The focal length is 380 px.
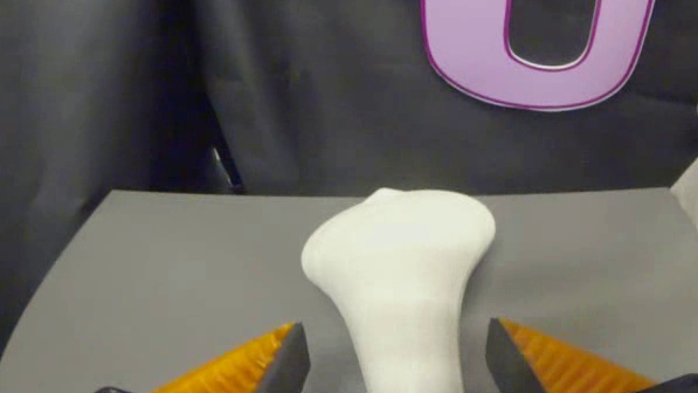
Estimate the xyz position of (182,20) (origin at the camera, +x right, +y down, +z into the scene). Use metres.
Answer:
(-0.173, -0.195, 0.320)

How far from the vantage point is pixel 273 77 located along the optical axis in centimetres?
40.9

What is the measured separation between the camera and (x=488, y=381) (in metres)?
0.15

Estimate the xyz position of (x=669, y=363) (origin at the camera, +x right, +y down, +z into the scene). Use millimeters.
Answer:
(158, 104, 126)

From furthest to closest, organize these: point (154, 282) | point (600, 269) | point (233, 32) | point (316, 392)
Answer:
point (233, 32)
point (154, 282)
point (600, 269)
point (316, 392)

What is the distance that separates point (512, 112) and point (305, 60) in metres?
0.28

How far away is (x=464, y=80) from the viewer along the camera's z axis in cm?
43.8

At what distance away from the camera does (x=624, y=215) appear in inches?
8.68

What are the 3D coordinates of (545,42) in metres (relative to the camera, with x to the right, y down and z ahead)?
(0.226, -0.206, 0.372)

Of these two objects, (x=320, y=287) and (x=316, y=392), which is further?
(x=320, y=287)

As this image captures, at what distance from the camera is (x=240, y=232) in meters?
0.26

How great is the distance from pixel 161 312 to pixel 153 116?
227 mm

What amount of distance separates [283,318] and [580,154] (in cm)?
48.3

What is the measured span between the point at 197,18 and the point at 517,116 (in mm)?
413

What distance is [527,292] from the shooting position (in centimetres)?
18.7

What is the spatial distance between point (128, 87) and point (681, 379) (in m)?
0.41

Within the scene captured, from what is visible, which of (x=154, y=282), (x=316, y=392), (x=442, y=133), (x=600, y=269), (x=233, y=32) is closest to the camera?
(x=316, y=392)

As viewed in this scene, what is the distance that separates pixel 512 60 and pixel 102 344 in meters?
0.50

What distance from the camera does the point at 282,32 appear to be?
39.2cm

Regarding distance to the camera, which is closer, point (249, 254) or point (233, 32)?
point (249, 254)

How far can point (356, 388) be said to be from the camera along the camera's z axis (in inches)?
6.26

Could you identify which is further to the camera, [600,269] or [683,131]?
[683,131]

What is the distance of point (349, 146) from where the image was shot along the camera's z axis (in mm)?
542
